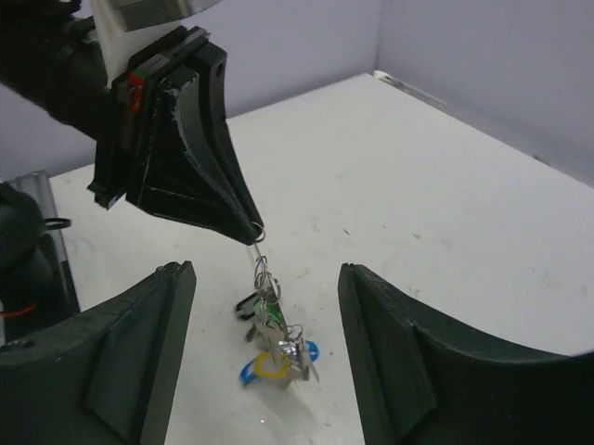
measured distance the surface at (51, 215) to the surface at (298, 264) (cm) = 38.8
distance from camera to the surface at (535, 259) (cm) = 51.2
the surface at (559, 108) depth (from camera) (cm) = 65.3
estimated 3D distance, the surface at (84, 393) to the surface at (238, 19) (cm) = 76.8
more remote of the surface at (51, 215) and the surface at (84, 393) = surface at (51, 215)
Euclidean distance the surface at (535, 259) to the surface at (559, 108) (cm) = 28.9
